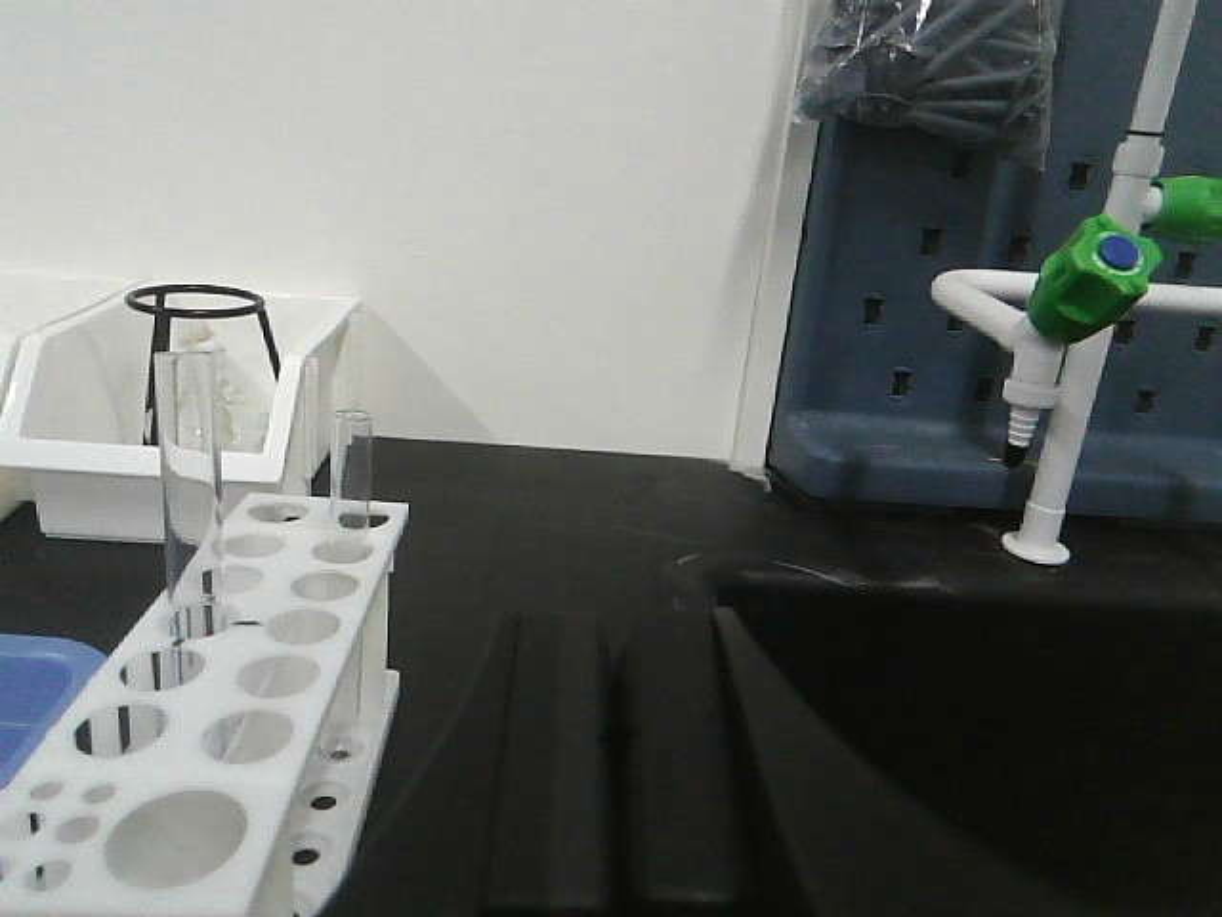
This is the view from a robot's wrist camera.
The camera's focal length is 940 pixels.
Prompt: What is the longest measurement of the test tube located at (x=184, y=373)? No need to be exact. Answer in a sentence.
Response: The maximum extent of the test tube located at (x=184, y=373) is roughly 90mm.

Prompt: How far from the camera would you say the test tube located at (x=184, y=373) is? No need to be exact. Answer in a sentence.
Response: The camera sees the test tube located at (x=184, y=373) at a depth of 289mm.

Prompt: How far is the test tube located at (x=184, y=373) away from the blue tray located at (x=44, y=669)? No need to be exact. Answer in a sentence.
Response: Going straight from the test tube located at (x=184, y=373) to the blue tray located at (x=44, y=669) covers 183mm.

